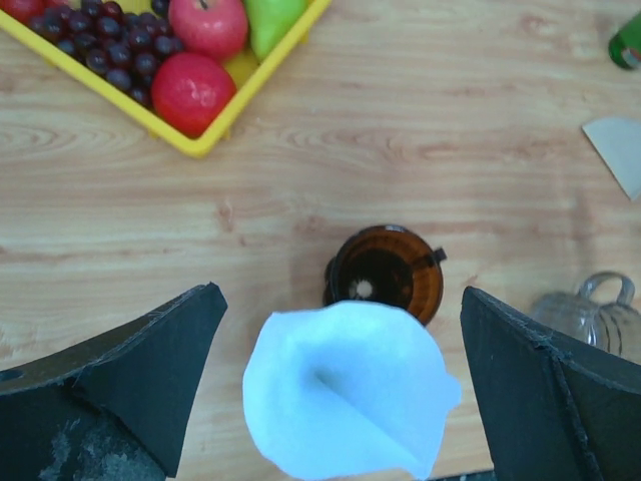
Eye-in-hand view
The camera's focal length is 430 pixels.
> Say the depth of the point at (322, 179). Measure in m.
0.485 meters
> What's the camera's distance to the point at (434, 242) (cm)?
49.2 centimeters
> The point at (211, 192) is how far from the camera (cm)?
46.1 centimeters
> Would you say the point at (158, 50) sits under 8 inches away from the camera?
No
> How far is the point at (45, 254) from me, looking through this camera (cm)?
42.3 centimeters
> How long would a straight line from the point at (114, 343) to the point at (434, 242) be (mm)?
434 millimeters
